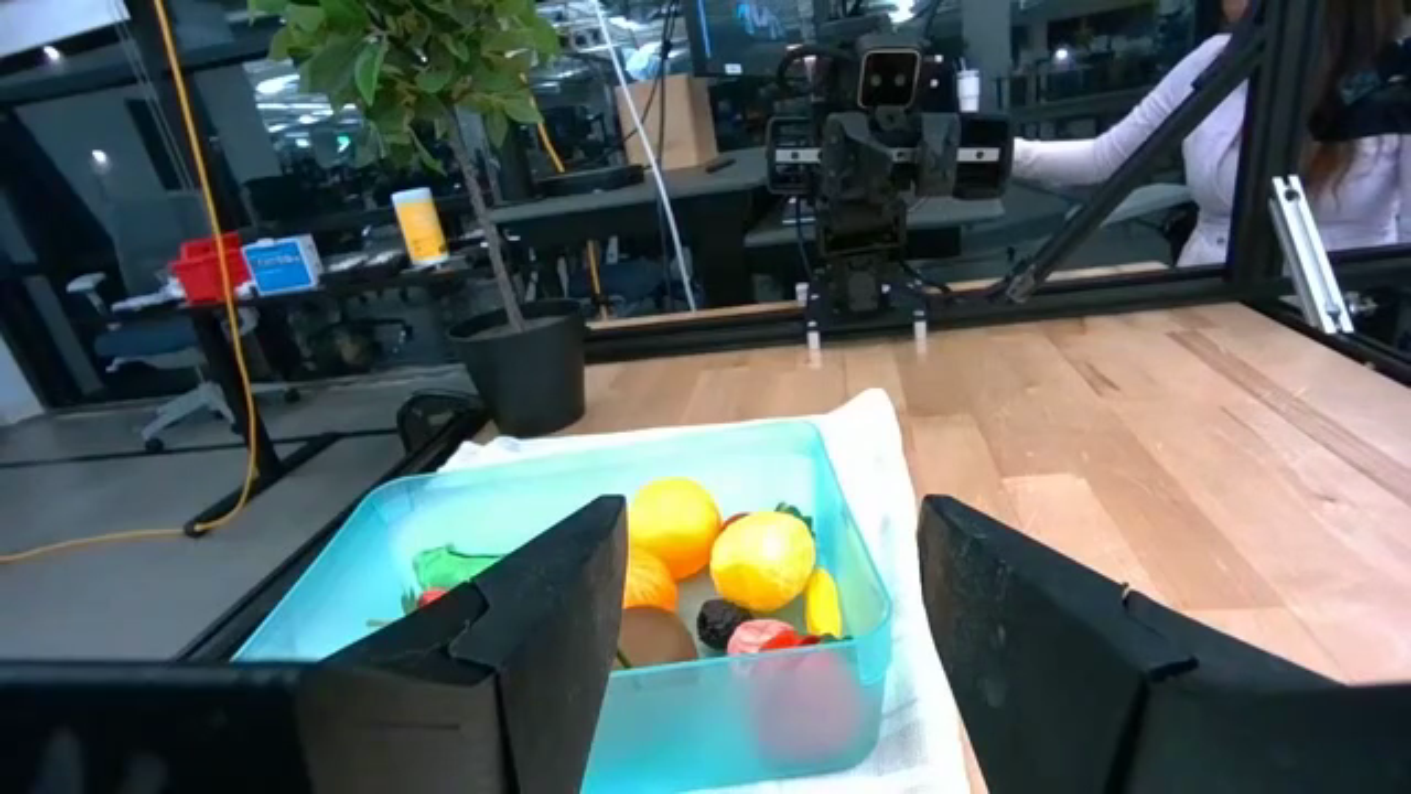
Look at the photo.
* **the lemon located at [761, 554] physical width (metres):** 0.045
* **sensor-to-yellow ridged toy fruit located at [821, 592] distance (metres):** 0.322
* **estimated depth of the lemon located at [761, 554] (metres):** 0.324
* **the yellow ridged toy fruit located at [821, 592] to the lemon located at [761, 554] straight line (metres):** 0.031
